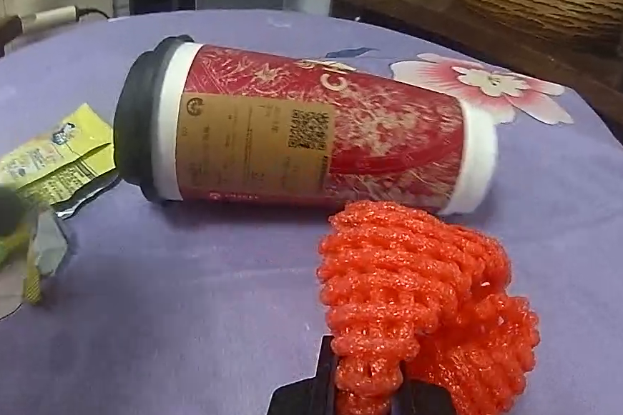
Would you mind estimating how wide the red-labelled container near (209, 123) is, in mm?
A grasp on the red-labelled container near (209, 123) requires a jaw opening of about 69 millimetres.
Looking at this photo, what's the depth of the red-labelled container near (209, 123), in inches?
The camera sees the red-labelled container near (209, 123) at a depth of 6.9 inches.
